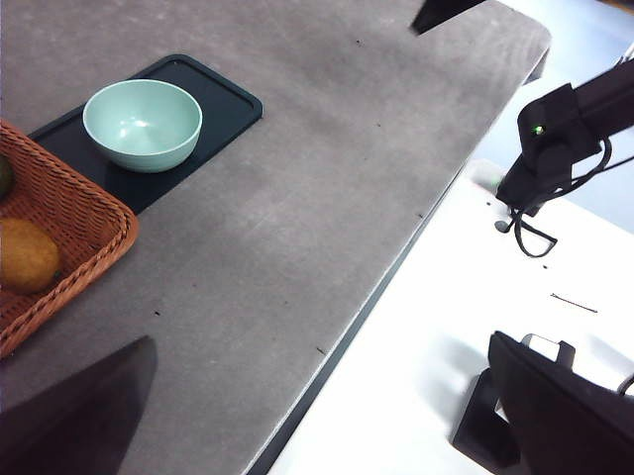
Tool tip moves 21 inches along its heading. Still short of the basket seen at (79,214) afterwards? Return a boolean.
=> False
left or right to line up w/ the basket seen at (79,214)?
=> Left
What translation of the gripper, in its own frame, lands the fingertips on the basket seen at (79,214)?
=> Left: 9.2 inches / down: 2.3 inches / forward: 12.1 inches
